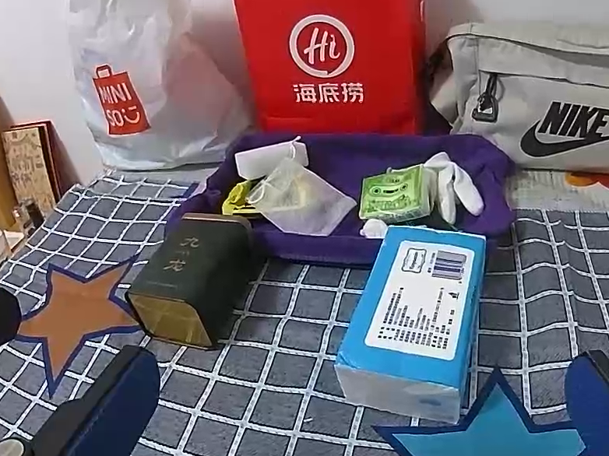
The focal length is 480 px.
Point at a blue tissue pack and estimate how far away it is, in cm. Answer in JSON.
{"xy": [403, 356], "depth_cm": 31.7}
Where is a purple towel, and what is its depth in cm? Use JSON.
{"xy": [343, 159], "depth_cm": 62.7}
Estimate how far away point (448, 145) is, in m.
0.596
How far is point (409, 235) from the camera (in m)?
0.417
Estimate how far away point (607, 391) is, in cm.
8.8
